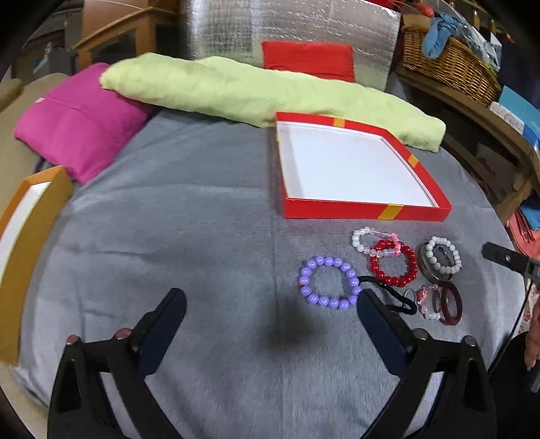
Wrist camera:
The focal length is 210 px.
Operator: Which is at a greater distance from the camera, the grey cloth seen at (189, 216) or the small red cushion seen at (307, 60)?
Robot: The small red cushion
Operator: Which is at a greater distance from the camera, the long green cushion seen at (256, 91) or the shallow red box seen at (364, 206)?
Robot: The long green cushion
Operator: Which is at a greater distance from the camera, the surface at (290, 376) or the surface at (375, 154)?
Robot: The surface at (375, 154)
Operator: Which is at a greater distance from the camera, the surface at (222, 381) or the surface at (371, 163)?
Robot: The surface at (371, 163)
